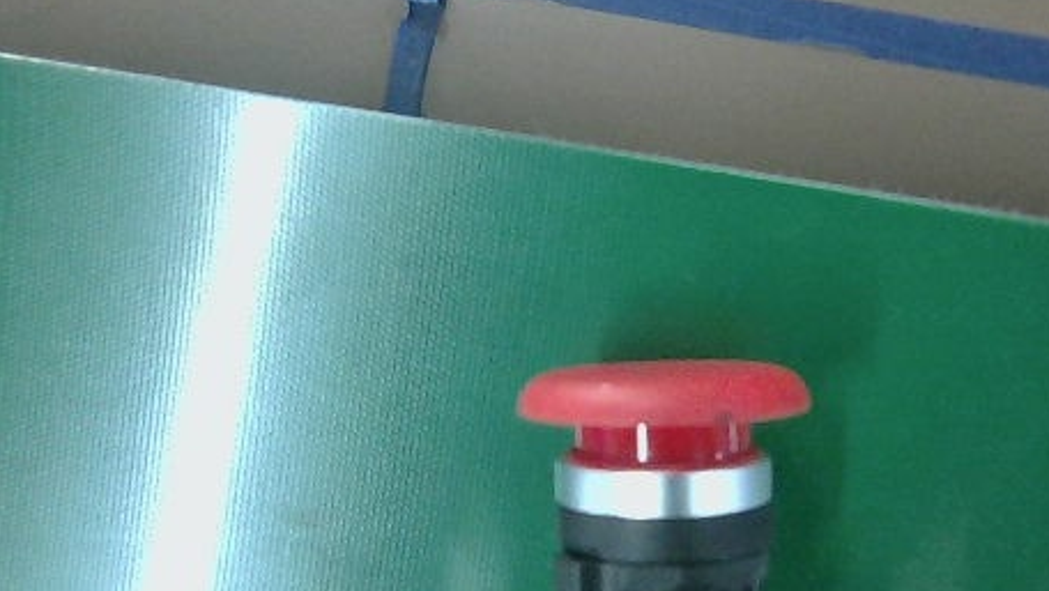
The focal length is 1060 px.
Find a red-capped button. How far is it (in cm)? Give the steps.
Position in the image: (638, 412)
Edges: (525, 418), (806, 411)
Size in pixels = sqrt((806 - 525)**2 + (418 - 411)**2) = 281 px
Actual size ~ 4.0 cm
Distance from the camera = focal length * actual size / size in pixels = 1060 * 4.0 / 281 = 15.1 cm
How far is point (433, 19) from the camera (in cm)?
23.1
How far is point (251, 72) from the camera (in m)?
0.235
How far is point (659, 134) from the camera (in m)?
0.230
